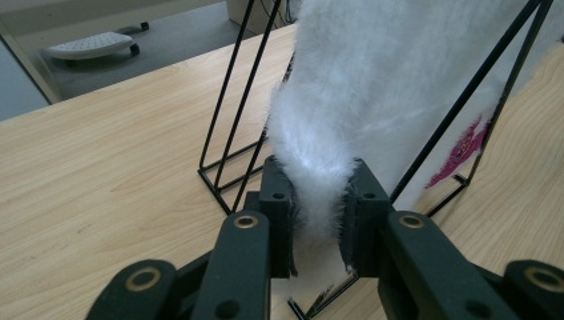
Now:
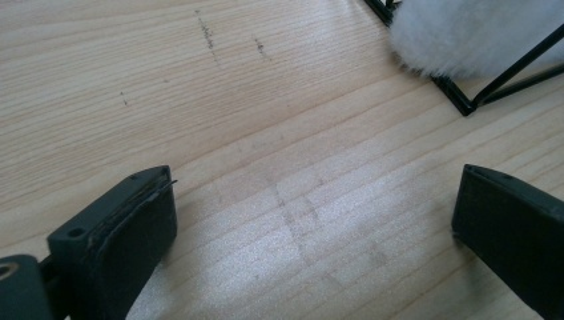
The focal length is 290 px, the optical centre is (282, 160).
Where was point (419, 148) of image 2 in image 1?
out of view
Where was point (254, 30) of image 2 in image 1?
hidden
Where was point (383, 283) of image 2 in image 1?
out of view
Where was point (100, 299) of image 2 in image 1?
on the gripper
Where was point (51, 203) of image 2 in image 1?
out of view
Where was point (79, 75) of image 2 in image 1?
out of view
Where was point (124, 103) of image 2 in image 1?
out of view
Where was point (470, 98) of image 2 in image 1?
[308, 309]
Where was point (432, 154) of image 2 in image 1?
out of view
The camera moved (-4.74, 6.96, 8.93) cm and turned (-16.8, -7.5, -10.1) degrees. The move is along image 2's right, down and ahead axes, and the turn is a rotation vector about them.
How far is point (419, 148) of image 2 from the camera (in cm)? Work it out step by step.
Match in image 1: out of view, so can't triangulate
Depth ≈ 11.1 cm
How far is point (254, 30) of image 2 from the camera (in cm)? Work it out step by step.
Match in image 1: hidden, so can't triangulate
Depth ≈ 14.1 cm
